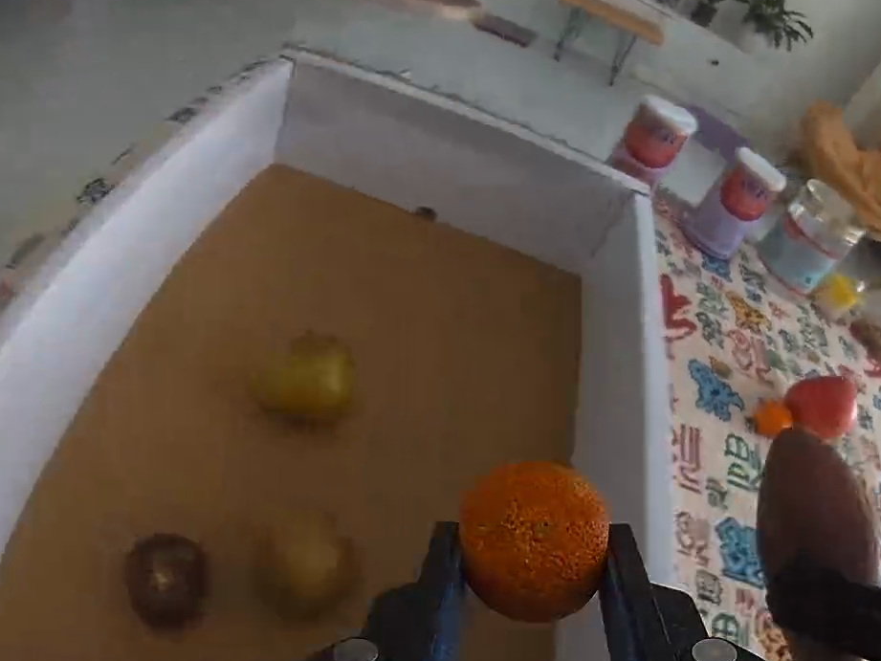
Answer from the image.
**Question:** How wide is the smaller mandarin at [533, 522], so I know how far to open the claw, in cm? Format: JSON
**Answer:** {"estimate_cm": 2.9}

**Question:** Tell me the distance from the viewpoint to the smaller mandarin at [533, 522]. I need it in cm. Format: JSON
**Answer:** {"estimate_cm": 11.2}

